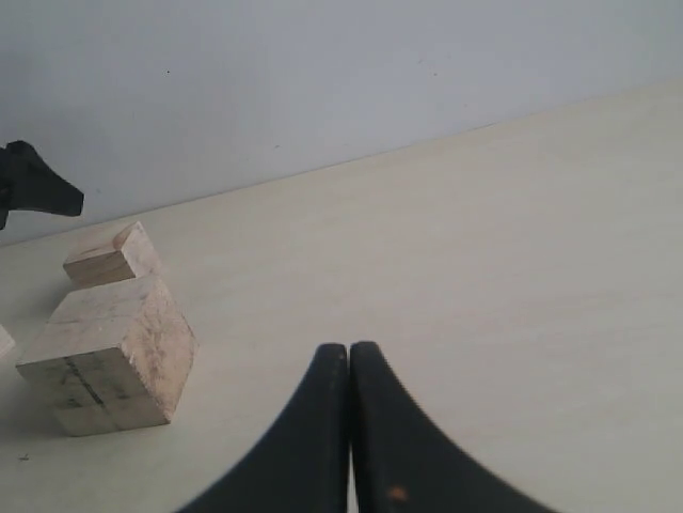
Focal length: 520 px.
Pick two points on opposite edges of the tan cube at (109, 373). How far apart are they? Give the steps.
Real size ≈ 10.9 cm
Edge pixels: (92, 287), (121, 428)
Size in pixels = √((121 − 92)² + (428 − 287)²) = 144 px
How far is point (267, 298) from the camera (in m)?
0.478
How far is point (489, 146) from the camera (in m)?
0.617
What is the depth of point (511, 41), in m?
0.604
